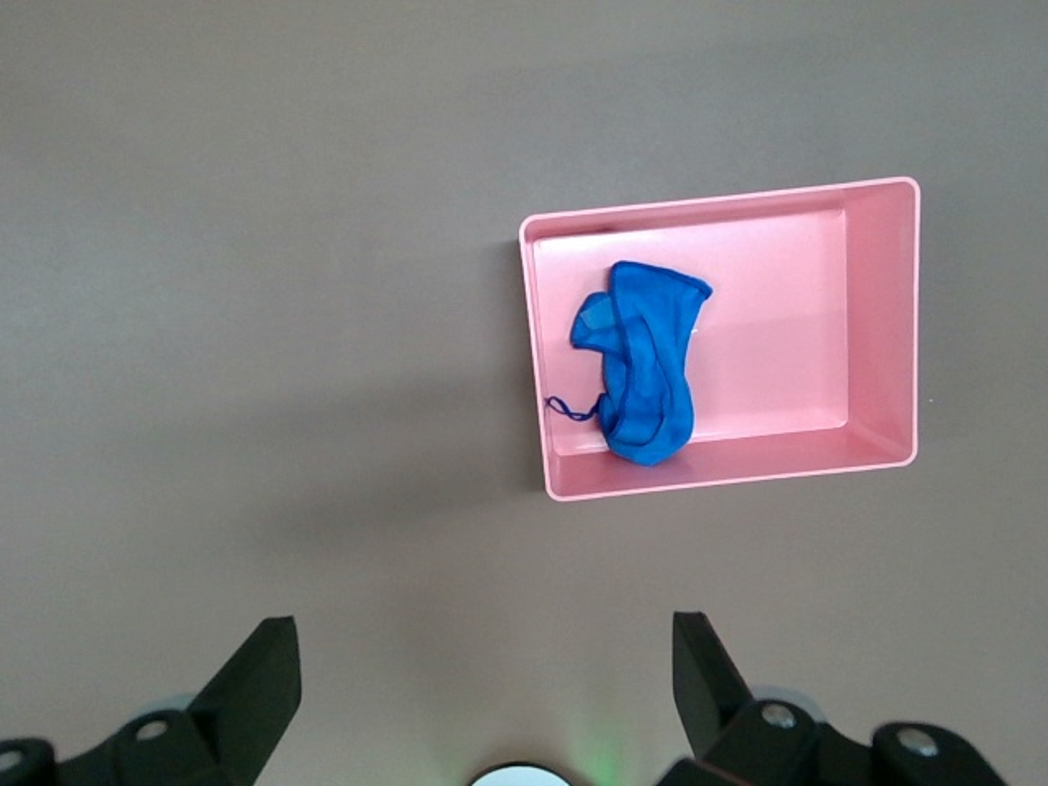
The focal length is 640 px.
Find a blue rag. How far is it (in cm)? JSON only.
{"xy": [641, 361], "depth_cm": 59.1}
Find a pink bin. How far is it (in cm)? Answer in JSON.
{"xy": [875, 329], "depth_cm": 57.2}
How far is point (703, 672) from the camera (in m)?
0.122
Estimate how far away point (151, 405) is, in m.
0.633
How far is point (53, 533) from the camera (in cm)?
66.0
